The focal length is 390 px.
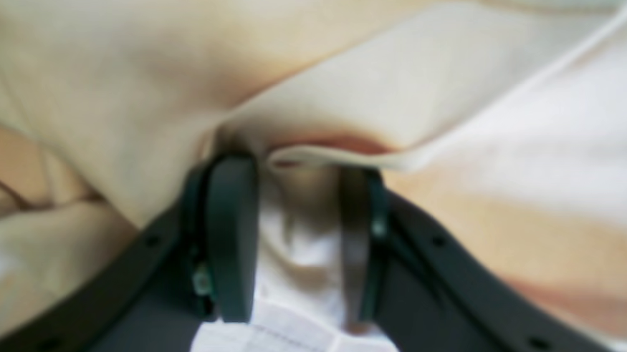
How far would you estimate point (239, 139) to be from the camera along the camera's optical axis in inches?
4.38

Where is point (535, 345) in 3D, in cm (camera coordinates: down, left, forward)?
(2.4, -3.2, 5.5)

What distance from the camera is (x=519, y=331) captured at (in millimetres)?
57

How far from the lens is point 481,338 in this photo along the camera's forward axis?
0.189 ft

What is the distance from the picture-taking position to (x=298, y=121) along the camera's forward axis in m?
0.11

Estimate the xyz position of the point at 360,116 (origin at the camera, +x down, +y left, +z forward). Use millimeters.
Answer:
(-16, -13, 109)

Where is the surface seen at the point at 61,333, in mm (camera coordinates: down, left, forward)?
(23, 37, 54)

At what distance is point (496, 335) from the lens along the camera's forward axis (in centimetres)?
5.6

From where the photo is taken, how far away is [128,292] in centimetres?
6.4

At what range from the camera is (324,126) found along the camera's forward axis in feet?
0.36

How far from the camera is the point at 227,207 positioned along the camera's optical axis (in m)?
0.09

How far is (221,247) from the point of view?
8.4cm
